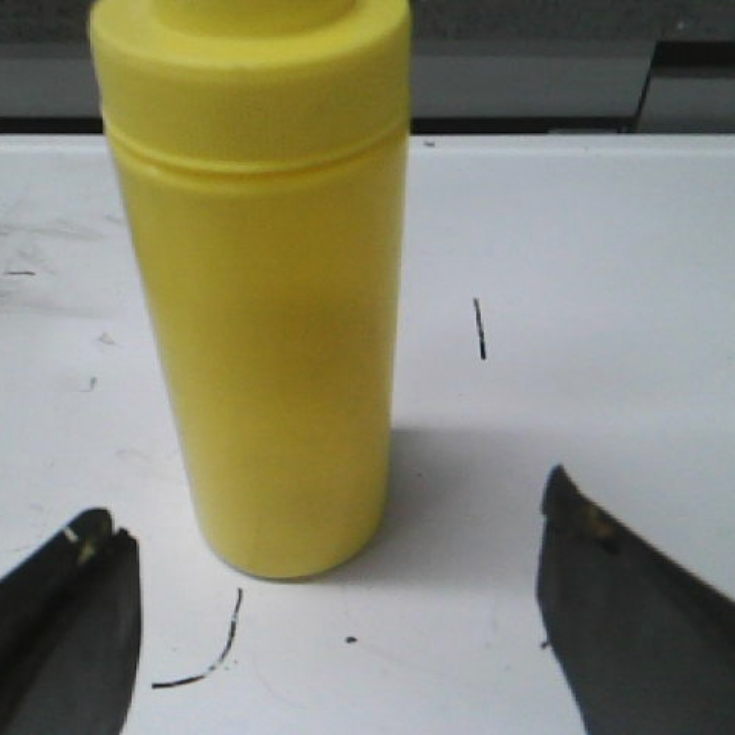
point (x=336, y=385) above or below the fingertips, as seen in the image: Above.
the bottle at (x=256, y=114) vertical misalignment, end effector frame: 6.3 centimetres up.
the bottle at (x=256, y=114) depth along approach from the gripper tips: 3.6 centimetres.
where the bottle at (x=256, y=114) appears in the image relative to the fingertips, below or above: Above.
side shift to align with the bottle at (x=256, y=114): 1.4 centimetres to the left.
